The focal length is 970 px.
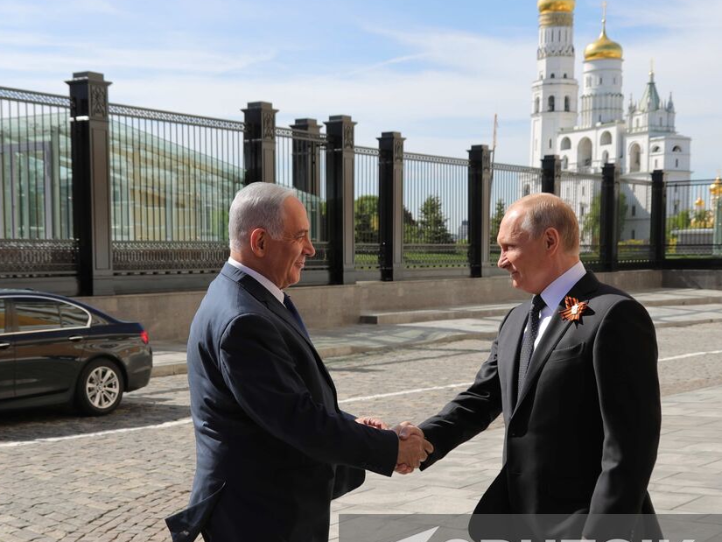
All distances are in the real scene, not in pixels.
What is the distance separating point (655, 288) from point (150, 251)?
2210cm

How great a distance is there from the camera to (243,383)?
2.55m

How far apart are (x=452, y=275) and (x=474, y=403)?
2174 centimetres

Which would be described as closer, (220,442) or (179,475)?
(220,442)

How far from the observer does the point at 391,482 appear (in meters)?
6.77

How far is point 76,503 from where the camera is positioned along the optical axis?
6.30 metres

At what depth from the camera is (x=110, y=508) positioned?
20.4 feet

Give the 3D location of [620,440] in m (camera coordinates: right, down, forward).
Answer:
(0.65, 0.43, 2.49)

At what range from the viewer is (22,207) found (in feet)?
50.8

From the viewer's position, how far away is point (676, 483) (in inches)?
256

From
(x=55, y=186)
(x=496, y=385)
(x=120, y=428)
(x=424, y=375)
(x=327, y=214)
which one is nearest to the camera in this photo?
(x=496, y=385)

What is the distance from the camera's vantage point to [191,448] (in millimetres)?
8162

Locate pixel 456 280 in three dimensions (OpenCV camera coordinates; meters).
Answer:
(2.40, 0.25, 24.85)

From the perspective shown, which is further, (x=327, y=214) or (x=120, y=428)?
(x=327, y=214)

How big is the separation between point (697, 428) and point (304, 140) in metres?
13.3

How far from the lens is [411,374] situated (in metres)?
13.4

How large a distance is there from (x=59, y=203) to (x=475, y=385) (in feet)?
46.1

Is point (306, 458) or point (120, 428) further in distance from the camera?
point (120, 428)

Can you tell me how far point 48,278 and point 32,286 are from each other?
0.43 m

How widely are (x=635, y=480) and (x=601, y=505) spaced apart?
107 mm

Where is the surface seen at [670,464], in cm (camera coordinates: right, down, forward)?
(223, 140, 714)

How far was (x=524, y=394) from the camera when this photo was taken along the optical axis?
2.72m

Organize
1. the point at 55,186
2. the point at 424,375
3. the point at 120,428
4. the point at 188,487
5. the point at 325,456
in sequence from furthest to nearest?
the point at 55,186 > the point at 424,375 > the point at 120,428 > the point at 188,487 > the point at 325,456
